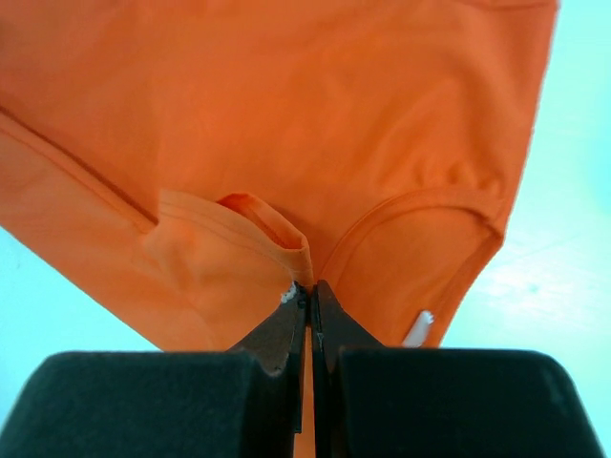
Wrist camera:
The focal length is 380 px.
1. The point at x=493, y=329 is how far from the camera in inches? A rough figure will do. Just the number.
9
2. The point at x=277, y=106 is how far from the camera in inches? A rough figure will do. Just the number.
11
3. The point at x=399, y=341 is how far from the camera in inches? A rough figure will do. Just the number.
10
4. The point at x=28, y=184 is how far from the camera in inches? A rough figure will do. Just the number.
13
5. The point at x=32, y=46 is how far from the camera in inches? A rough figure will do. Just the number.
14
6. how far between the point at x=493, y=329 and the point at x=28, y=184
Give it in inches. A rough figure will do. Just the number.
15
